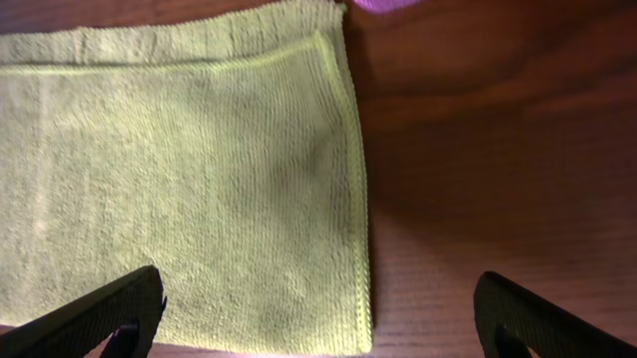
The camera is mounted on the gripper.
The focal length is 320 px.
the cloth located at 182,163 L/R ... Left
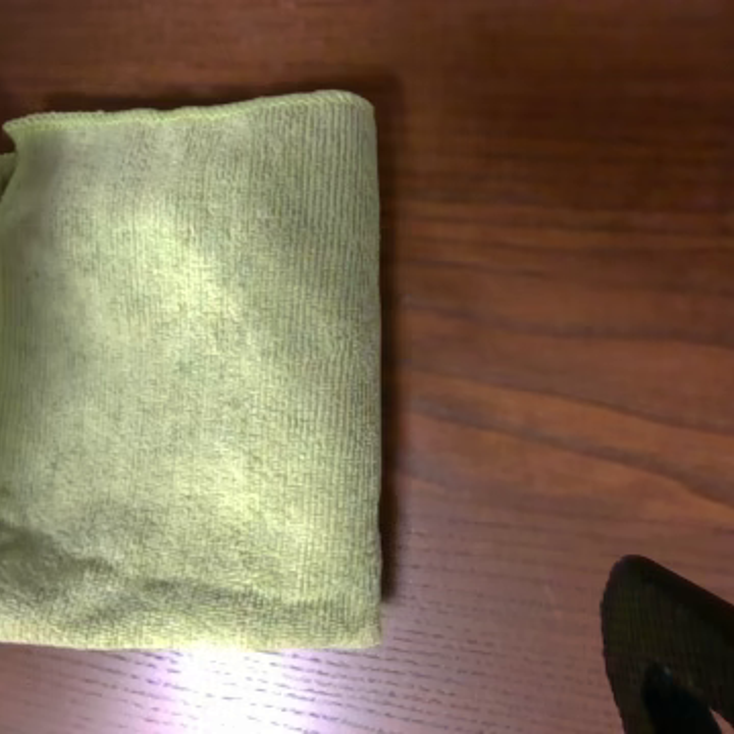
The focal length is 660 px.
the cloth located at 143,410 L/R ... Left
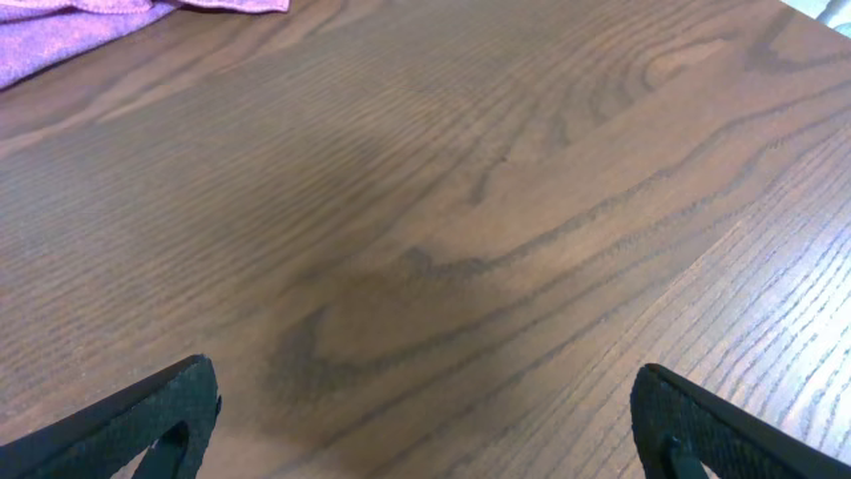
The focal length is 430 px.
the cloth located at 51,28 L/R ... Left
